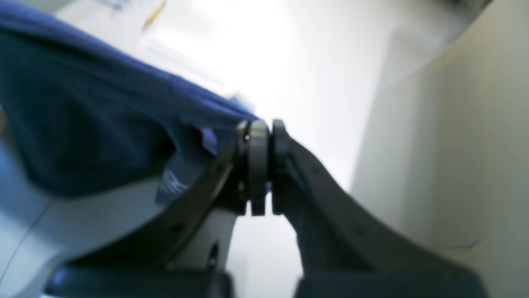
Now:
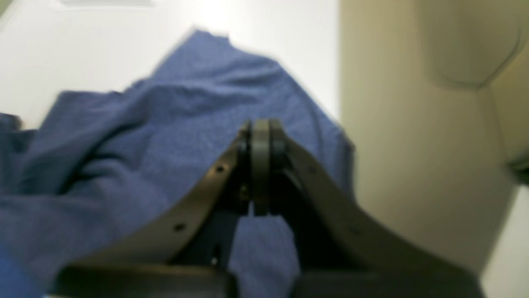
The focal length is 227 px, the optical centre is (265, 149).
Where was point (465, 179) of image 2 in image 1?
out of view
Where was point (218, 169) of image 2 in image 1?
on the gripper
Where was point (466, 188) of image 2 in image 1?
out of view
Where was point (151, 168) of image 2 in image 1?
hidden
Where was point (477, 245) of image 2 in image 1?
out of view
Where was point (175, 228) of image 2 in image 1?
on the gripper
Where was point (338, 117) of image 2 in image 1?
hidden
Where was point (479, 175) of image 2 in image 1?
out of view
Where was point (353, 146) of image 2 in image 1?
hidden
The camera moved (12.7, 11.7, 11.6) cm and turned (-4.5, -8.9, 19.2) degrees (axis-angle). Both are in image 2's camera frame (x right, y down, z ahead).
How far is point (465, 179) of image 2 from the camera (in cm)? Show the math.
Match in image 1: out of view, so can't triangulate
Depth ~ 25.1 cm
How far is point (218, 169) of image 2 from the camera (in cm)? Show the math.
Match in image 1: it moves with the camera, so can't triangulate
Depth ~ 8.5 cm
